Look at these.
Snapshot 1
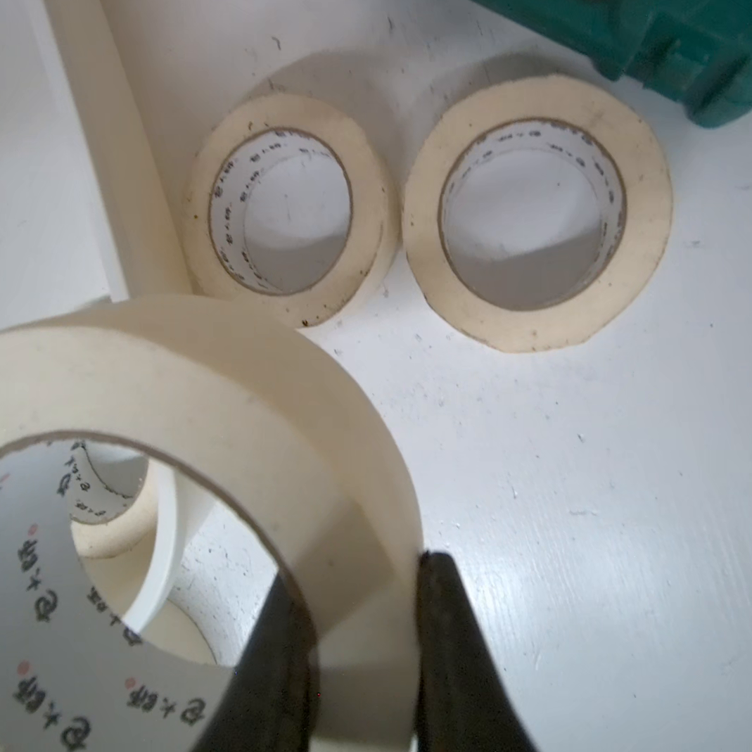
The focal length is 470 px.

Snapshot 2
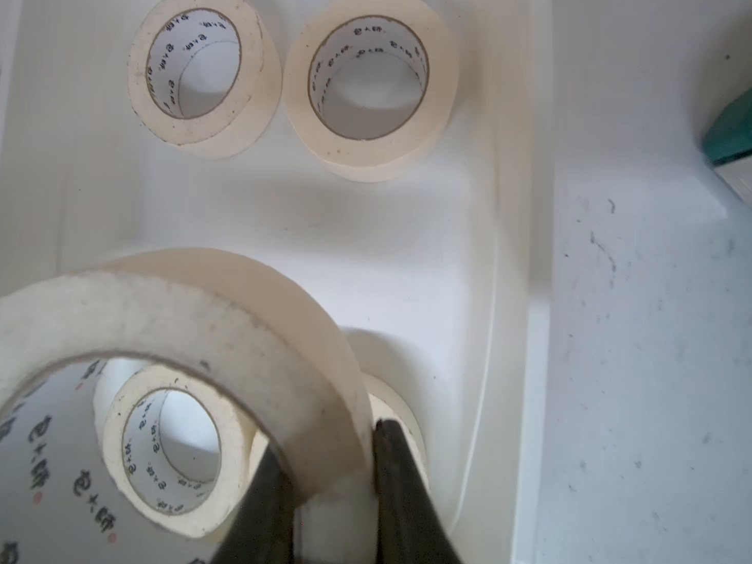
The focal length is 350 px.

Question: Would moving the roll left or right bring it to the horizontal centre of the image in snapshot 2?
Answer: Right

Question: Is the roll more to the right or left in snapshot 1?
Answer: Right

